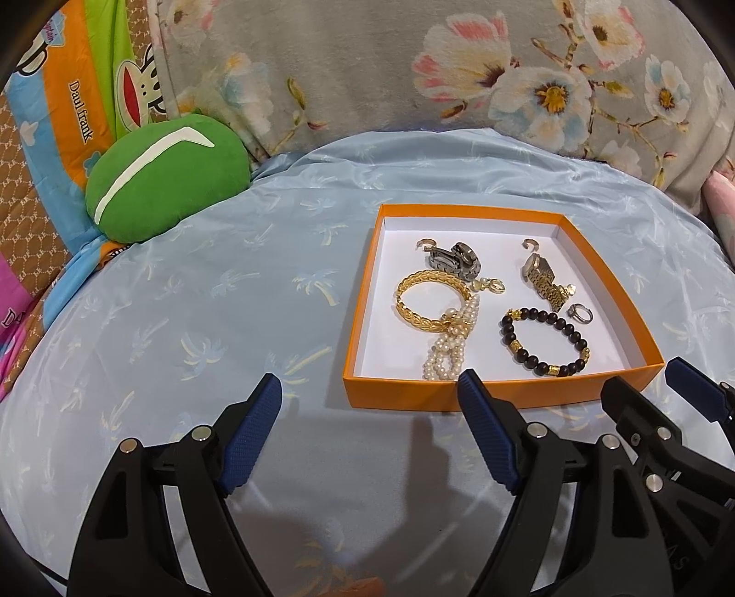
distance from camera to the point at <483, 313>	19.6 centimeters
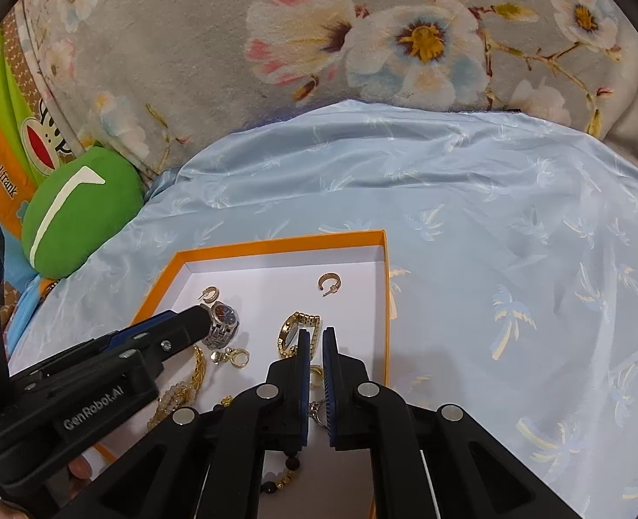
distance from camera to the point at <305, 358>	9.6 centimeters
